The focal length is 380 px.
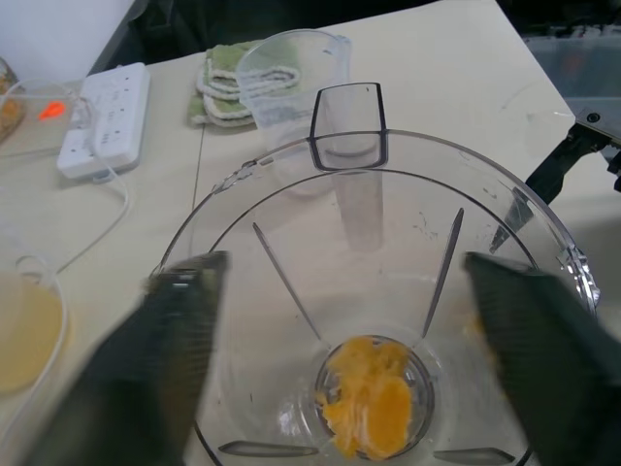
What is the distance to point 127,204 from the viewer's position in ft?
1.304

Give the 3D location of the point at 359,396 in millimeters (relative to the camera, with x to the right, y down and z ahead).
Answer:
(29, 89, 211)

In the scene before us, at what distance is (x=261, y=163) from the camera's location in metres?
0.146

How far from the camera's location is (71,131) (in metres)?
0.449

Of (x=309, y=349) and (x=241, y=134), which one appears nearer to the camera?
(x=309, y=349)

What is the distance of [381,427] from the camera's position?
0.199 metres

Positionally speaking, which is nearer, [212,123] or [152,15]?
[212,123]

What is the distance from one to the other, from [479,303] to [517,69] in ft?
1.344

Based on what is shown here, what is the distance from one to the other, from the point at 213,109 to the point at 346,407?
34.8 cm

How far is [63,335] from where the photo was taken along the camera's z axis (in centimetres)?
31.1

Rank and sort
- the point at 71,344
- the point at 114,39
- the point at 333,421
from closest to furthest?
the point at 333,421
the point at 71,344
the point at 114,39

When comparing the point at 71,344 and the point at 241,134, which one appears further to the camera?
the point at 241,134

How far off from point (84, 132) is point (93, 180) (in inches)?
2.51

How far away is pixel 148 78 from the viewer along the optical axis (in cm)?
51.5

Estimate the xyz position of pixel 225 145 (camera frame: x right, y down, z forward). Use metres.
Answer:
(-0.090, -0.098, 0.423)

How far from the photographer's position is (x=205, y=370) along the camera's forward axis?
8.1 centimetres

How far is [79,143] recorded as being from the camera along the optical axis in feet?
1.419

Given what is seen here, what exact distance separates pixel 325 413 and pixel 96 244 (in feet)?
0.930

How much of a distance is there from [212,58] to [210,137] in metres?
0.140

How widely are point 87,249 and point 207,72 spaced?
0.862 feet

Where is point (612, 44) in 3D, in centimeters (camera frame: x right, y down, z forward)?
(67.8, -42.3, 84.0)

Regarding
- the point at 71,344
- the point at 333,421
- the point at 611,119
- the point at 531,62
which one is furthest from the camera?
the point at 531,62

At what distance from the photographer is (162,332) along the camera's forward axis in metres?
0.063
